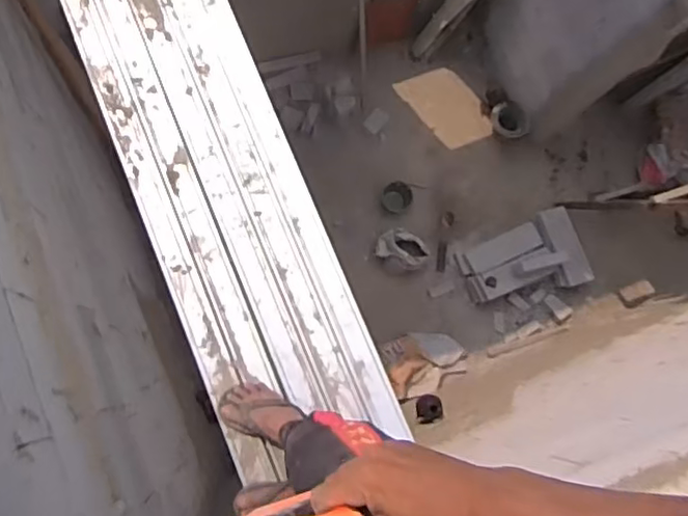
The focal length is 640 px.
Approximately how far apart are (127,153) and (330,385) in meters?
0.767

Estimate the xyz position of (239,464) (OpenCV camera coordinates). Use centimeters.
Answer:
(-24.8, 47.6, 144.6)

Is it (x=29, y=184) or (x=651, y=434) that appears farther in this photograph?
(x=651, y=434)

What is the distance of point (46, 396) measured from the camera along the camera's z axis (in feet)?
4.094

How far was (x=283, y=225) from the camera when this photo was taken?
1584 mm

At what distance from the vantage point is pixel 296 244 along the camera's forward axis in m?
1.581

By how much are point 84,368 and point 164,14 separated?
977 mm

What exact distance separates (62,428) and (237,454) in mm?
397

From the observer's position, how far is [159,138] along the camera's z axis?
1572 mm

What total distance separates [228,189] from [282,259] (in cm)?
22.4

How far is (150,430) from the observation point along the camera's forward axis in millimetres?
2193

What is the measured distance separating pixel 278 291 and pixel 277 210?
205 mm

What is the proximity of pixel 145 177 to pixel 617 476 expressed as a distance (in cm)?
149.1

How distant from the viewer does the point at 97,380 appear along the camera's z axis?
1759 millimetres

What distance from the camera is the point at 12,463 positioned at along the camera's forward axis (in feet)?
3.140

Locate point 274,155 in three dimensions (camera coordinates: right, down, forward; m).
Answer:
(-0.185, -0.262, 1.619)

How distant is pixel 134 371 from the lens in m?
2.310

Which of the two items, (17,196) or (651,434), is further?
(651,434)

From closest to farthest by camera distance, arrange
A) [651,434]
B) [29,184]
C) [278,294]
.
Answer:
[278,294], [29,184], [651,434]

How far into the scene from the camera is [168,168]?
156.1 centimetres

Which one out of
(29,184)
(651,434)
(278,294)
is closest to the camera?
(278,294)

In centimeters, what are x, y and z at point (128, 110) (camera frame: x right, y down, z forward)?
(-55.7, -37.8, 157.5)
